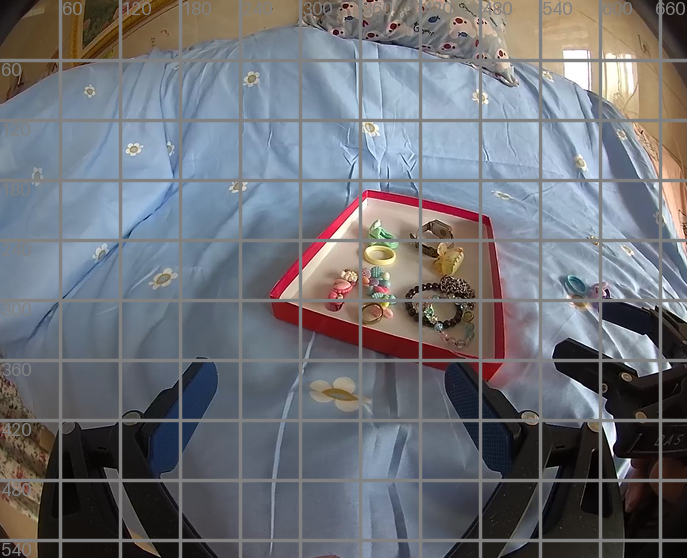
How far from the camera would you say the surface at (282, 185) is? 55.3 centimeters
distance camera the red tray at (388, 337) 20.6 centimeters
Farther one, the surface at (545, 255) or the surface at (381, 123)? the surface at (381, 123)
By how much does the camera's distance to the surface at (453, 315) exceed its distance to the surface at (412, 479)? 12.4 centimeters
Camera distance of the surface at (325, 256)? 33.0 centimeters
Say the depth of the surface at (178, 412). 6.7 centimeters
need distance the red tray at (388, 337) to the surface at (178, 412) 16.4 centimeters
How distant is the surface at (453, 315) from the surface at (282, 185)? 45.4 centimeters
